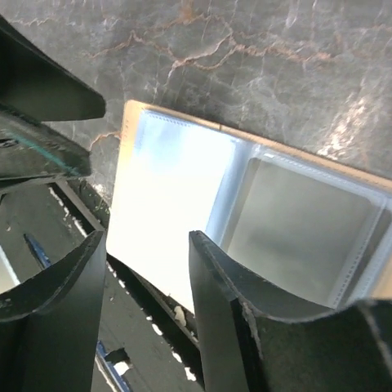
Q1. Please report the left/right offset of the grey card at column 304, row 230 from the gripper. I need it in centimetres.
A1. Right: 6.9 cm.

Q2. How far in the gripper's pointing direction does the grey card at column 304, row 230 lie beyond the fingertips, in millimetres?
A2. 5 mm.

